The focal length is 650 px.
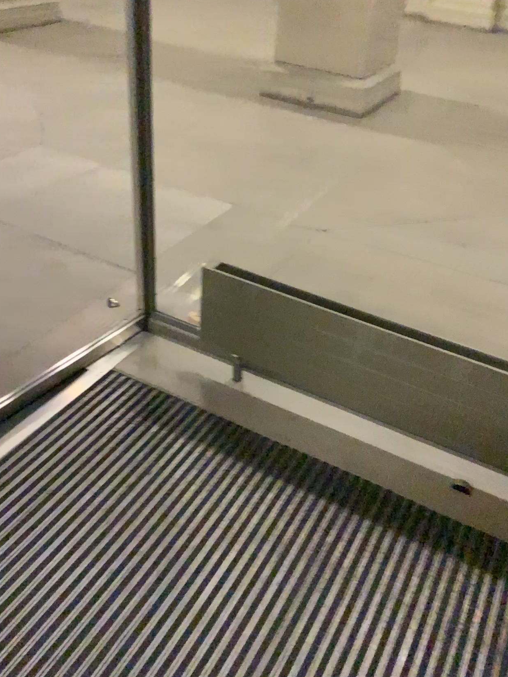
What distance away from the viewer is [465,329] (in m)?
2.52

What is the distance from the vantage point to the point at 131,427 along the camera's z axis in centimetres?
197

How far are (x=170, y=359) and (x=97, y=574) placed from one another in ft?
2.75

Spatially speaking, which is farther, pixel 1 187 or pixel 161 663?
pixel 1 187

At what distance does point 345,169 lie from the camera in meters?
3.82

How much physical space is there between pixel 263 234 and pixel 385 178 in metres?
1.08

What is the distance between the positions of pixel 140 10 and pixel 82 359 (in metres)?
1.10

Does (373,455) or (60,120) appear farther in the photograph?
(60,120)

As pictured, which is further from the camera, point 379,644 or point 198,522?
point 198,522

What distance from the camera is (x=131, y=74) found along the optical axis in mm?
1898

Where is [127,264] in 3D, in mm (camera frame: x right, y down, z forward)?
(-536, -315, 2765)

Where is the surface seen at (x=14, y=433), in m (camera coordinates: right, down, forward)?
(-0.70, 0.28, 1.91)

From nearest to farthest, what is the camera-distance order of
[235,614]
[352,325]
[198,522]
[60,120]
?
1. [235,614]
2. [198,522]
3. [352,325]
4. [60,120]

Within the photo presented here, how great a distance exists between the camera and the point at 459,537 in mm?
1718

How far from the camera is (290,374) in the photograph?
6.78 ft

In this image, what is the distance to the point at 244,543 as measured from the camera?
5.46ft

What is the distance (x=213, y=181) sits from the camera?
352cm

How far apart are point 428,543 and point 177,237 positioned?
182cm

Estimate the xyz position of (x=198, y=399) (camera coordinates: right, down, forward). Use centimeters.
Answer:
(-18, 20, 209)

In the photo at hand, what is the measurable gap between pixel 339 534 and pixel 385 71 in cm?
394

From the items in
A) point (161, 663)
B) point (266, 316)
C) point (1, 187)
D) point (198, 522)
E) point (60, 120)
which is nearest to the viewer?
point (161, 663)

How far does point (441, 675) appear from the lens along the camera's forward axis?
55.9 inches

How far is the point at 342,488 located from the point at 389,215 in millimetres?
1900
